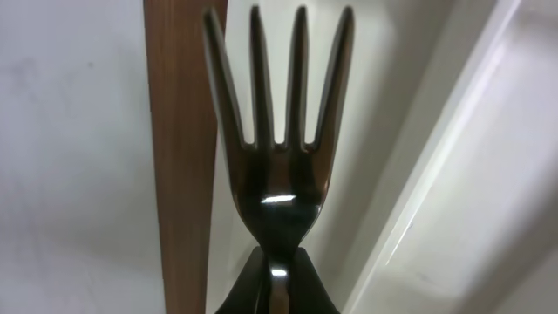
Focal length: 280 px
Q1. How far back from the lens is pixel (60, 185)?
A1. 23.6 cm

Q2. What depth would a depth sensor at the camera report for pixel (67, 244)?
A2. 26.2 cm

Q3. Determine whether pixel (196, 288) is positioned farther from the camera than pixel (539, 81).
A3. yes

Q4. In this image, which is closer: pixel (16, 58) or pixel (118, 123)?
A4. pixel (16, 58)

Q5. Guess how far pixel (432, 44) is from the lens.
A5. 15.3 cm

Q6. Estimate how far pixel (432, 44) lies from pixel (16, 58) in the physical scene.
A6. 25.5 cm

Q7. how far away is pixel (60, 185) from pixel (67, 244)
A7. 6.5 cm

